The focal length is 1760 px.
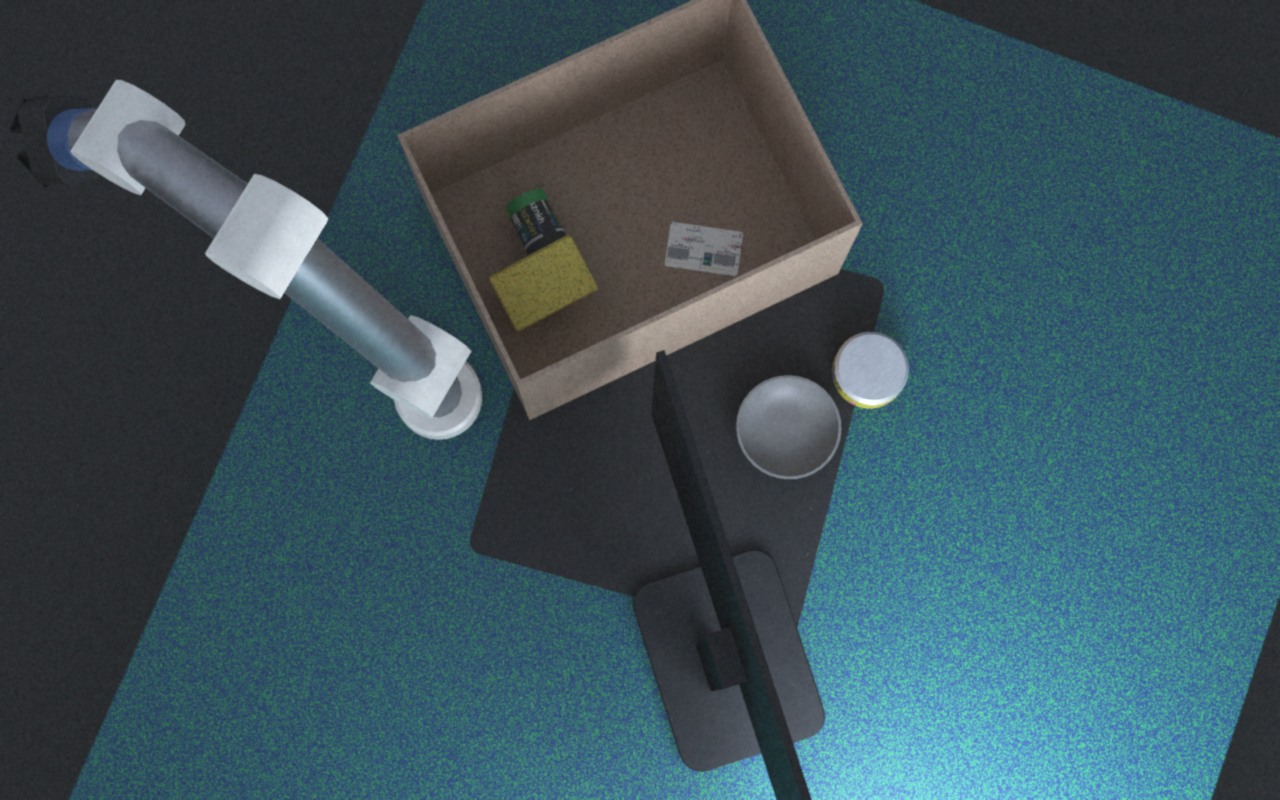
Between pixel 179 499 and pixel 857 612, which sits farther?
pixel 179 499

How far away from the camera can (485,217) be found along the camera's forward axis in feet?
6.79

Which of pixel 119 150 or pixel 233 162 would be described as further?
pixel 233 162

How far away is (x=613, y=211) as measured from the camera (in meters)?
2.07

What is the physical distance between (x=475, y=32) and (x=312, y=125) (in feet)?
2.48

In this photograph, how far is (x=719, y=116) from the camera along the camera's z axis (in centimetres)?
209.2

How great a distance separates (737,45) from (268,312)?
41.33 inches

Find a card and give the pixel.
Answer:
(703,249)

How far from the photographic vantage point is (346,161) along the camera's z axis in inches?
109.63

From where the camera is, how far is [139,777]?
1.96 m

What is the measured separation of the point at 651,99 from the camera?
2095 mm

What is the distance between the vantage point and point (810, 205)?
6.604 ft

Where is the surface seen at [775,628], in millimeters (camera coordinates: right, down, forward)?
(153, 258, 1982)

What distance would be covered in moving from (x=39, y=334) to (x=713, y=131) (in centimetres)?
122.8

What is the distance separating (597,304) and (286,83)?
3.263 ft

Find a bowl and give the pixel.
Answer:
[788, 427]

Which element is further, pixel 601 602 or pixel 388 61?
pixel 388 61

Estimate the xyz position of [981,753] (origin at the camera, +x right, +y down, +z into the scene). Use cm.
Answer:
(38.3, 39.7, 197.1)

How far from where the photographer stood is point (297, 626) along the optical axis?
1990 millimetres
